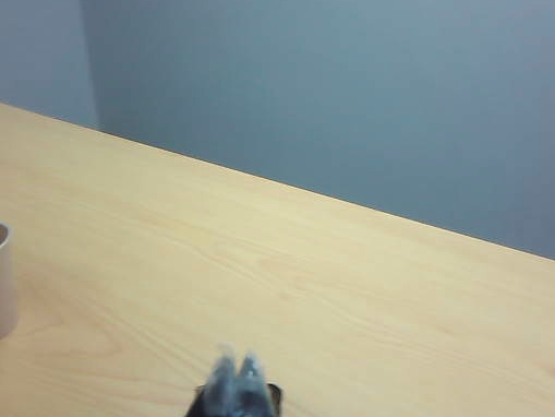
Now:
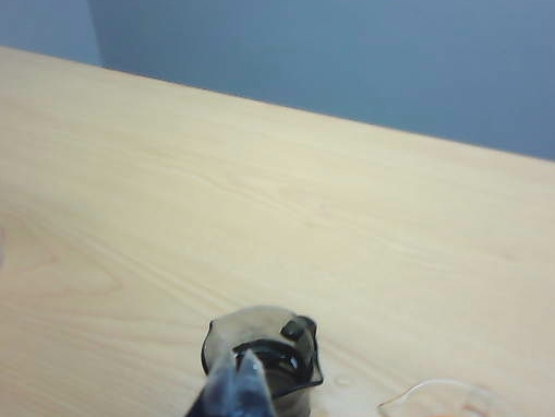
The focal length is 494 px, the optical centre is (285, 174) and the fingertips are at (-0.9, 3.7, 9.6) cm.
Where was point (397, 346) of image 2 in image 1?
[349, 411]
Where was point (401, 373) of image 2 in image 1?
out of view
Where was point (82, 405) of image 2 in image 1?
out of view
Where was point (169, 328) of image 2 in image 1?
[161, 389]
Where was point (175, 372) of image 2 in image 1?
out of view
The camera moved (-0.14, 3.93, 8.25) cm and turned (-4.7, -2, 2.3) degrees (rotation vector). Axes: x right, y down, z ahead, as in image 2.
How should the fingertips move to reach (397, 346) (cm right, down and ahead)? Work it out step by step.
In image 1: (349, 411)
Lens distortion: small
Without the rotation = (349, 411) rotated by (4.7, 2, -2.3) degrees = (373, 361)
Parallax in x = 373 - 397 = -24 px
Pixels from centre = 373 - 285 = 88 px
Depth = (focal length × move right - pixels from centre × move ahead) / parallax = (494 × (-0.14) - 88 × 8.25) / (-24) = (-69.16 - 726) / (-24) = -795.16 / (-24) = 33.1 cm
Right of the camera = (x - centre x) × depth / focal length = (397 - 285) × 33.1 / 494 = 7.5 cm
Down from the camera = (y - centre y) × depth / focal length = (346 - 174) × 33.1 / 494 = 11.5 cm
From the fingertips = (right, down, depth) - fingertips = (7.5, 11.5, 33.1) - (-0.9, 3.7, 9.6) = (8.4, 7.8, 23.5) cm
If I closed now, would that point be between the fingertips? no
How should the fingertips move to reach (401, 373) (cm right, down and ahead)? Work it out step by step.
In image 1: out of view, so can't triangulate
Estimated depth ≈ 31.1 cm
Right of the camera = (x - centre x) × depth / focal length = (401 - 285) × 31.1 / 494 = 7.3 cm
Down from the camera = (y - centre y) × depth / focal length = (373 - 174) × 31.1 / 494 = 12.5 cm
From the fingertips = (right, down, depth) - fingertips = (7.3, 12.5, 31.1) - (-0.9, 3.7, 9.6) = (8.2, 8.8, 21.5) cm
If I closed now, would that point be between the fingertips? no
